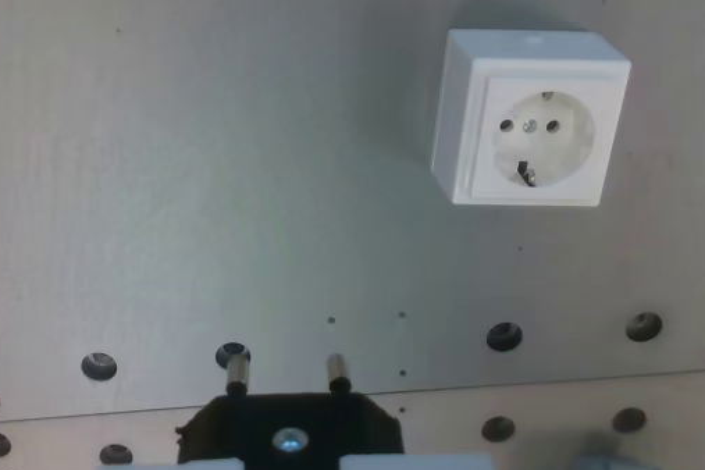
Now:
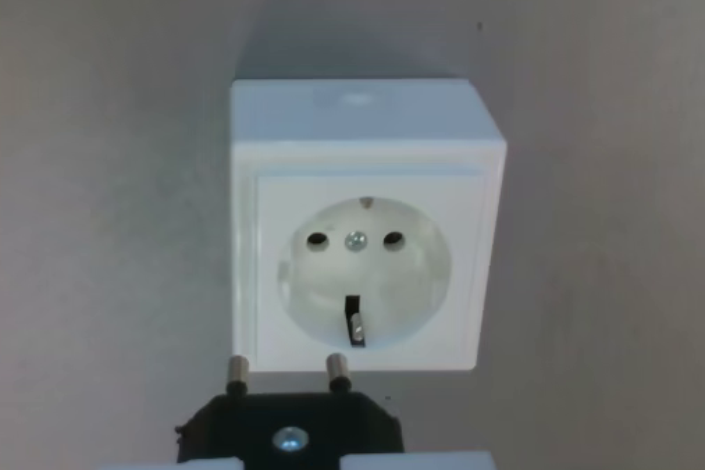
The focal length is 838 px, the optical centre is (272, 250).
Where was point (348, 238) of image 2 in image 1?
[525, 124]
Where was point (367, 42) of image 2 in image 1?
[535, 7]
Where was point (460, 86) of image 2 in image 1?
[593, 36]
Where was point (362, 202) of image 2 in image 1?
[544, 96]
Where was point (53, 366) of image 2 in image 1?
[304, 217]
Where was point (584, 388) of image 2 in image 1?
[650, 245]
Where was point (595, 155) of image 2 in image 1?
[669, 84]
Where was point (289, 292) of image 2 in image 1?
[495, 151]
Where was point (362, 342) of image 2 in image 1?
[534, 184]
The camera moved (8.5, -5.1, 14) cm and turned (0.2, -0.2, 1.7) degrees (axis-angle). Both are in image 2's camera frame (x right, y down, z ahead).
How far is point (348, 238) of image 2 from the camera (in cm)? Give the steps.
Same point in image 1: (525, 124)
Lens distortion: small
Without the rotation = (525, 124) rotated by (-0.2, 0.2, -1.7) degrees = (524, 119)
Shift in x = 524 − 348 = 176 px
Pixels from centre = 524 − 272 = 252 px
Depth = (focal length × move right − pixels from centre × move ahead) / shift = (838 × 8.5 − 252 × 14) / 176 = (7123 − 3528) / 176 = 3595 / 176 = 20.4 cm
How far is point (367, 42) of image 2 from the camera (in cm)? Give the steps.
Same point in image 1: (535, 7)
Lens distortion: small
Without the rotation = (535, 7) rotated by (-0.2, 0.2, -1.7) degrees = (531, 2)
Shift in x = 531 − 367 = 164 px
Pixels from centre = 531 − 272 = 259 px
Depth = (focal length × move right − pixels from centre × move ahead) / shift = (838 × 8.5 − 259 × 14) / 164 = (7123 − 3626) / 164 = 3497 / 164 = 21.3 cm
